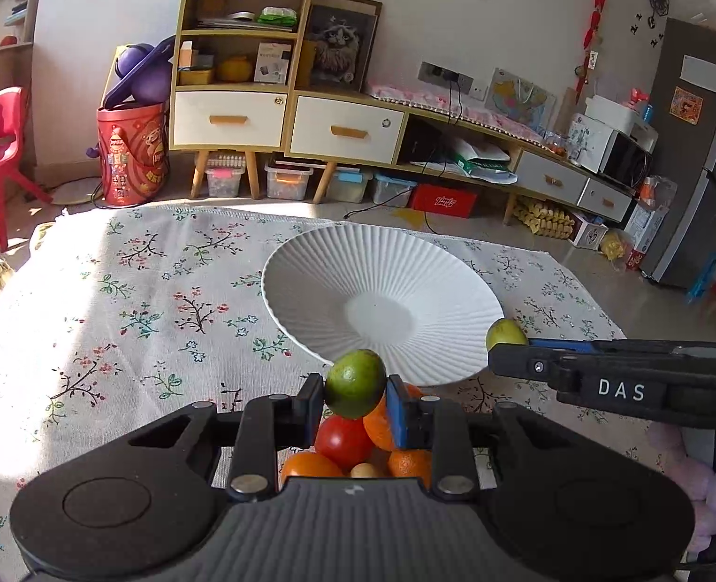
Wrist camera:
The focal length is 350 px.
Which is nearest the camera out of the point at 563,36 and the point at 181,122? Reply in plain English. -> The point at 181,122 sits closer.
distance camera the point at 297,199
Reply in plain English. -> Roughly 1.228 m from the viewpoint.
What's the depth of the point at 590,133 in this frame? Reply in plain English. -> Around 1.326 m.
Give me the range from the camera to the point at 470,108. Reply in plain English. -> Around 1.192 m.
does the point at 282,185 exceed 0.76 m in distance from the camera -> yep
